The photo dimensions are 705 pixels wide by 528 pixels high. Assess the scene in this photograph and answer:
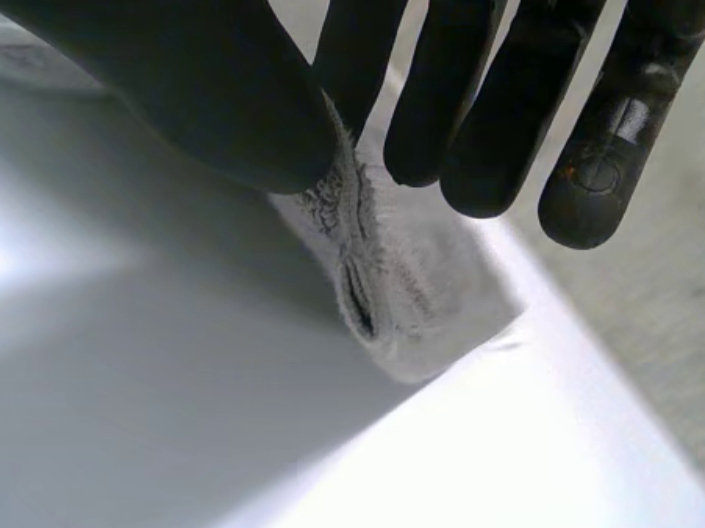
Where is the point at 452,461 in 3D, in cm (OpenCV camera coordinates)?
(5.0, 9.7, 30.6)

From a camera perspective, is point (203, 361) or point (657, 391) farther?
point (657, 391)

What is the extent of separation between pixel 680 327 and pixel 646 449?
0.398 ft

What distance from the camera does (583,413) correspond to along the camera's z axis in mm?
459

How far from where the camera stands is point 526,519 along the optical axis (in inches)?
12.69

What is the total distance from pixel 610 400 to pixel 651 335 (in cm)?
9.4

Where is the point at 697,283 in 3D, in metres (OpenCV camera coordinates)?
(0.316, 0.018, 0.543)

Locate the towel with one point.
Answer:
(366, 255)

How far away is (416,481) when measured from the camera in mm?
279

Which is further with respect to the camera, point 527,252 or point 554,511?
point 527,252

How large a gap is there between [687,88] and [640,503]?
1.149 feet

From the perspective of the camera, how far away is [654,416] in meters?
0.577

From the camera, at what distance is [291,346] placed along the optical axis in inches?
10.62

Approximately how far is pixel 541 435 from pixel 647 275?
9.97 inches

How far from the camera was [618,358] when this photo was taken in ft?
1.927

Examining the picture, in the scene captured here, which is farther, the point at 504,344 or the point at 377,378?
the point at 504,344

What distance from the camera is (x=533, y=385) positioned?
1.401 feet

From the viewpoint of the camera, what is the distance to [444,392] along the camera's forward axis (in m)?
0.336
